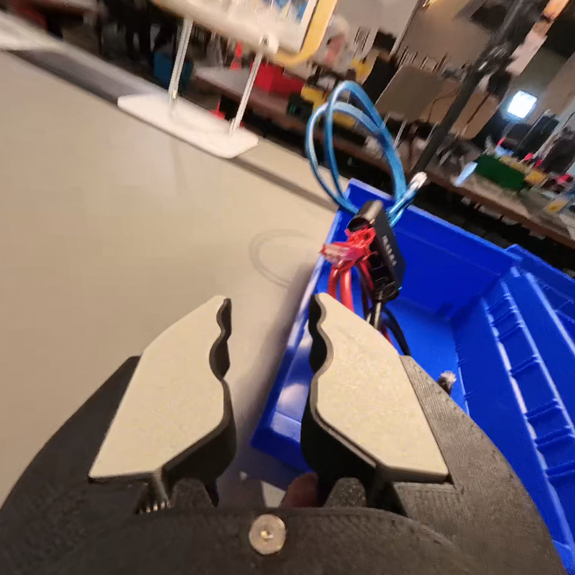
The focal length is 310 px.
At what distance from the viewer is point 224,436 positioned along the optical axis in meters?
0.07

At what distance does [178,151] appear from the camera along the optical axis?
1.688 feet

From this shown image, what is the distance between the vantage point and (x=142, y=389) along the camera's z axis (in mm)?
77

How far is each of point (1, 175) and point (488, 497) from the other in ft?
1.50

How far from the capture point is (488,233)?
1768 millimetres

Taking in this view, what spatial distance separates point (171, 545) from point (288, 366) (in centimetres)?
13.1

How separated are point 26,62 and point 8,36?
0.13 metres

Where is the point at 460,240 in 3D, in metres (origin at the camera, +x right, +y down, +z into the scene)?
(0.195, -0.049, 0.371)

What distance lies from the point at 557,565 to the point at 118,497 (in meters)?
0.08

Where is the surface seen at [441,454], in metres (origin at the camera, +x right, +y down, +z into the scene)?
(0.033, 0.036, 0.064)

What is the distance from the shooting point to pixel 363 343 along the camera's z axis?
0.10 metres

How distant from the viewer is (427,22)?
5.49 m

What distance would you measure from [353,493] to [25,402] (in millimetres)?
213

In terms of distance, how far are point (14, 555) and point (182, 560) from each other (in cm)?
2.9

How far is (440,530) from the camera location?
51mm

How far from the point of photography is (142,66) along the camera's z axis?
12.939ft

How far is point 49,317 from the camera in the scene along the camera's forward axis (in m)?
0.22

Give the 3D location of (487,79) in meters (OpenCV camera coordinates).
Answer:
(1.043, -1.069, 1.820)
